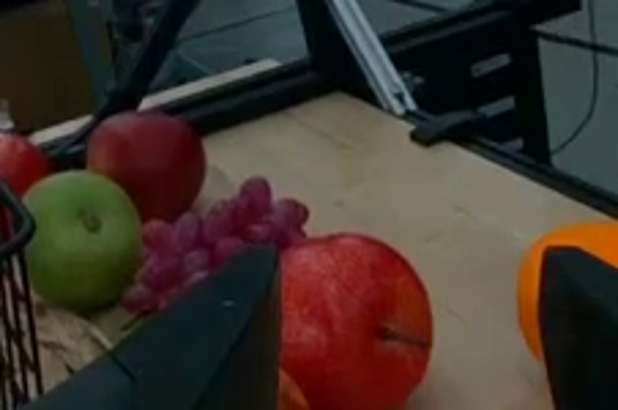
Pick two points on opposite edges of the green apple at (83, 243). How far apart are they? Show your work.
Real size ≈ 8.2 cm
Edge pixels: (83, 173), (83, 312)
Size in pixels = 312 - 173 = 139 px
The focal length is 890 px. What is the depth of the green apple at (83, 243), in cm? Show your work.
Depth = focal length * real size / size in pixels = 890 * 8.2 / 139 = 52.5 cm
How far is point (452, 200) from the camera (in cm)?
57.8
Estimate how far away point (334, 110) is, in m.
0.80
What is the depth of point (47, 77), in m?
3.01
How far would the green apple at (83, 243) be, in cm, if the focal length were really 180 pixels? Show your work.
Depth = focal length * real size / size in pixels = 180 * 8.2 / 139 = 10.6 cm
